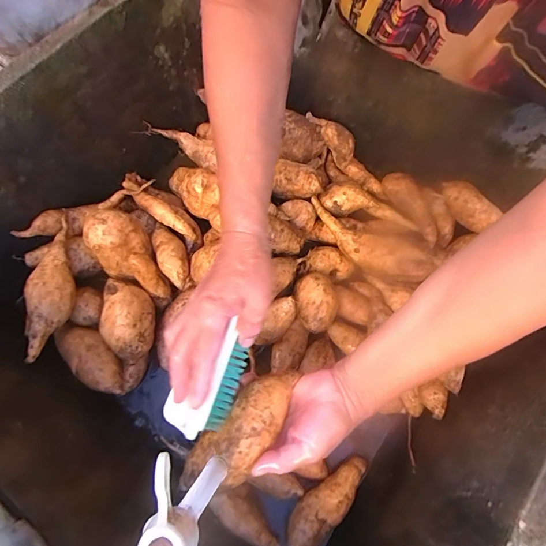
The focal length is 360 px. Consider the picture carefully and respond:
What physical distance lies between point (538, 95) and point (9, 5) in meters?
0.499

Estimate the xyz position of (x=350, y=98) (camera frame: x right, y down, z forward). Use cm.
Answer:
(11.1, -25.1, 51.5)

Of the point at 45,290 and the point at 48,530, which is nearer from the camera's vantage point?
the point at 48,530

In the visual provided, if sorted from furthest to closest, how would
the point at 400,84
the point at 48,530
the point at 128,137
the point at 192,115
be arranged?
1. the point at 192,115
2. the point at 128,137
3. the point at 400,84
4. the point at 48,530

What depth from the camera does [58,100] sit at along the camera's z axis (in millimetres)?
420

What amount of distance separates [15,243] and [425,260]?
1.699 feet

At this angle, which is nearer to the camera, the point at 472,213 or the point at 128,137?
the point at 472,213

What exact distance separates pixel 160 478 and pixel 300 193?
1.268 feet

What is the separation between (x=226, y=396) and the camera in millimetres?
334

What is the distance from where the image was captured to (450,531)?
0.281 meters

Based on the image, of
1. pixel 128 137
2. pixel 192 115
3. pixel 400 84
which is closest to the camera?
pixel 400 84

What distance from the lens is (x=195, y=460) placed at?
328 millimetres

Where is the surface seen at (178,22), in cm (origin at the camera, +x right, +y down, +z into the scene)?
(-12.9, -34.0, 48.6)

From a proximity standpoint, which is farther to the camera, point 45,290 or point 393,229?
point 393,229

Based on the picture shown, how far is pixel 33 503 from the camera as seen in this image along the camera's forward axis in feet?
0.849

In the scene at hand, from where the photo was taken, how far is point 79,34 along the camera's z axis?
1.324 ft

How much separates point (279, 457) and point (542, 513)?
19.1 centimetres

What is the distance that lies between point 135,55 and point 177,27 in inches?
2.92

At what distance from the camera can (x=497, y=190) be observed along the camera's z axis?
1.532ft

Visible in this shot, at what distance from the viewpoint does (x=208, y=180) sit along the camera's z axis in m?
0.490

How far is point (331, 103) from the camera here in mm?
535

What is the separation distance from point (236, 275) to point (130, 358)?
0.699 feet

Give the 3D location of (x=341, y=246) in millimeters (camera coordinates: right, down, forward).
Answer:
(91, -35, 476)
